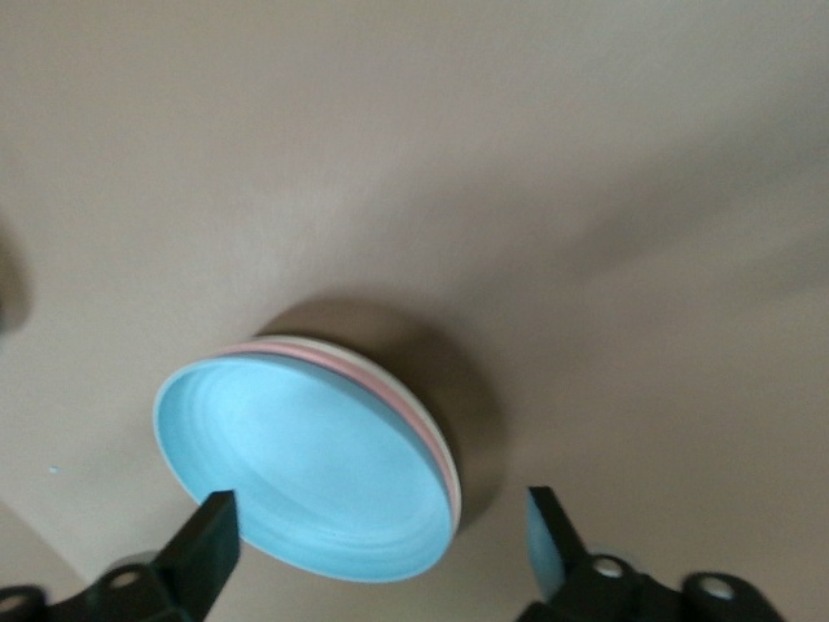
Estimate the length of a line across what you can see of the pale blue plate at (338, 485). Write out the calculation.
Real size ~ 18.0 cm
Opposite edges: (159, 391), (451, 537)
Size in the image = sqrt((451 - 159)**2 + (537 - 391)**2) = 326 px
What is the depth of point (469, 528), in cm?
32.3
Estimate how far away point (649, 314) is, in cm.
23.8
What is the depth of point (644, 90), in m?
0.20
